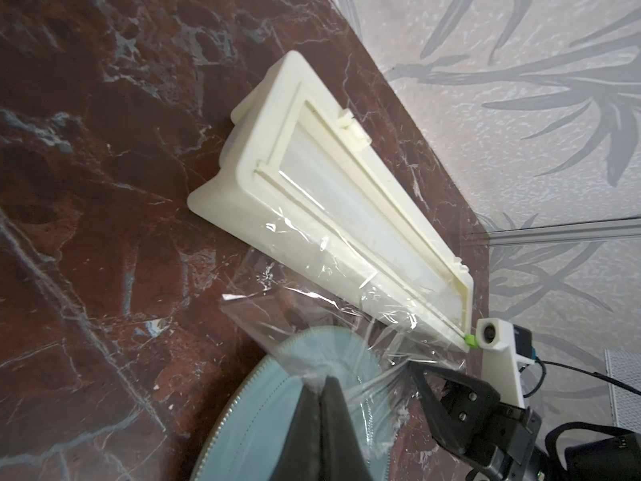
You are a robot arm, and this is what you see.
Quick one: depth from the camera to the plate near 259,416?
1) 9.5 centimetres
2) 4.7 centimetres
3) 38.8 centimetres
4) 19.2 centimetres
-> 4
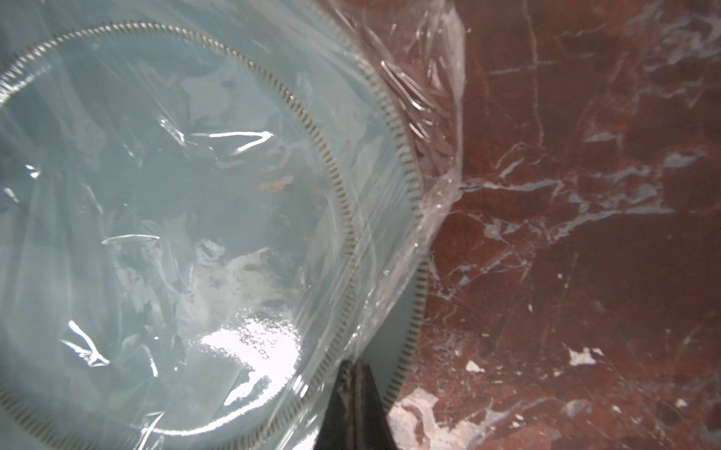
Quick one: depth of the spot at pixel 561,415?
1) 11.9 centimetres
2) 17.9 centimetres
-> 1
